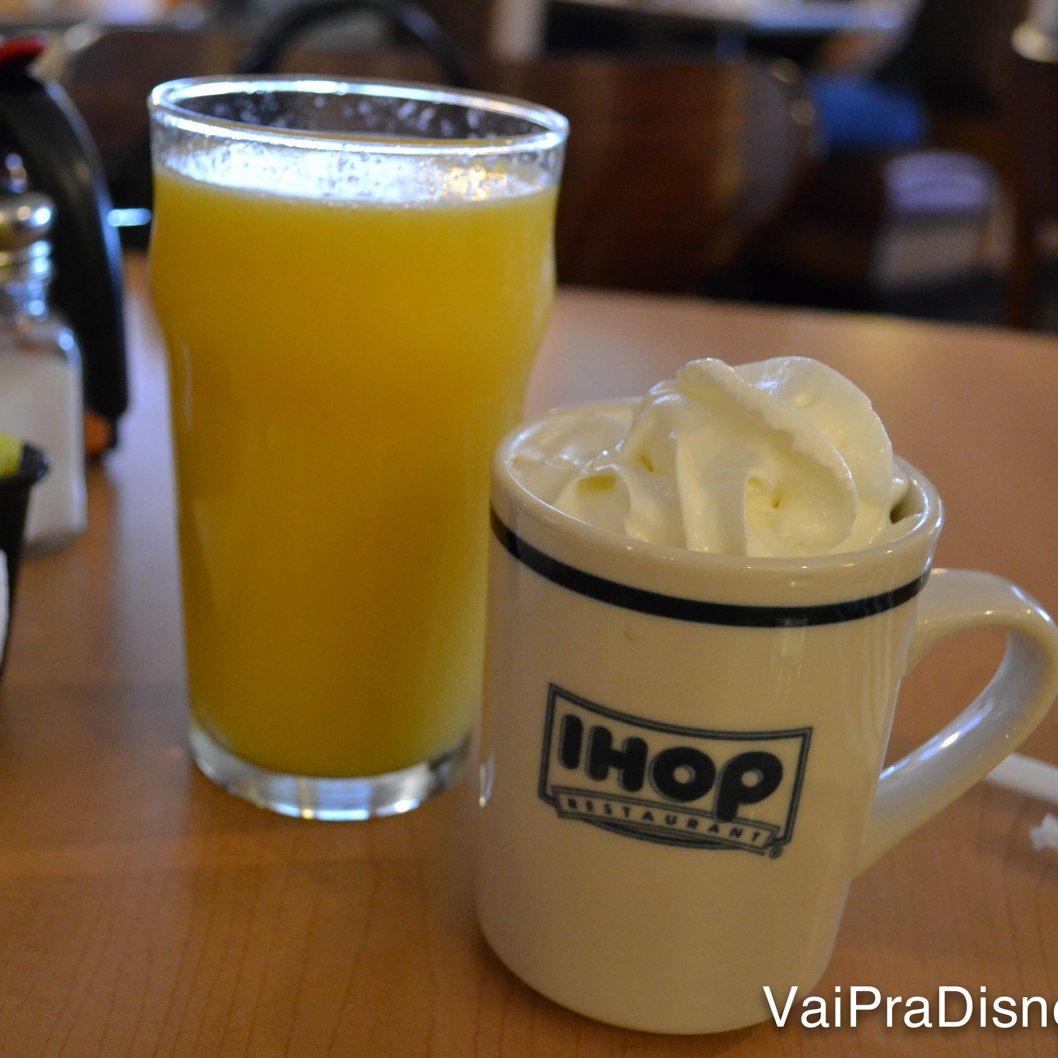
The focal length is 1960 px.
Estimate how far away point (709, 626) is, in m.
0.334
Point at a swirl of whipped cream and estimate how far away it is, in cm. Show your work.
Position in the image: (726, 462)
Endpoints: (513, 459), (894, 465)
Apparent size = √((894 - 513)² + (465 - 459)²) = 381 px
Real size ≈ 6.8 cm
Distance = focal length · real size / apparent size = 1960 · 6.8 / 381 = 35.0 cm
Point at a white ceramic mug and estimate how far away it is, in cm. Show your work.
Position in the image: (715, 750)
Endpoints: (481, 908), (991, 574)
Apparent size = √((991 - 481)² + (908 - 574)²) = 610 px
Real size ≈ 10.9 cm
Distance = focal length · real size / apparent size = 1960 · 10.9 / 610 = 35.0 cm
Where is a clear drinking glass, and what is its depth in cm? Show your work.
Position in the image: (342, 414)
Endpoints: (322, 814), (354, 84)
Apparent size = √((354 - 322)² + (814 - 84)²) = 731 px
Real size ≈ 14.9 cm
Distance = focal length · real size / apparent size = 1960 · 14.9 / 731 = 40.0 cm
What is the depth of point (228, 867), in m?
0.399
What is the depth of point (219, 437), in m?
0.405
